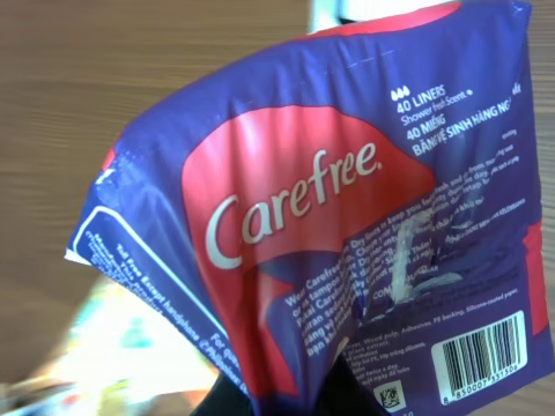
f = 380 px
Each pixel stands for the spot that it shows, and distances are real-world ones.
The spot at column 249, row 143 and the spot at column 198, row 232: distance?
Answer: The actual distance between the spot at column 249, row 143 and the spot at column 198, row 232 is close to 1.7 centimeters.
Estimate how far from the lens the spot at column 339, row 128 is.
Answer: The spot at column 339, row 128 sits 6.7 centimeters from the camera.
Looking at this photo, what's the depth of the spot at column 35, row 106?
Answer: From the viewpoint of this photo, the spot at column 35, row 106 is 39.5 centimeters away.
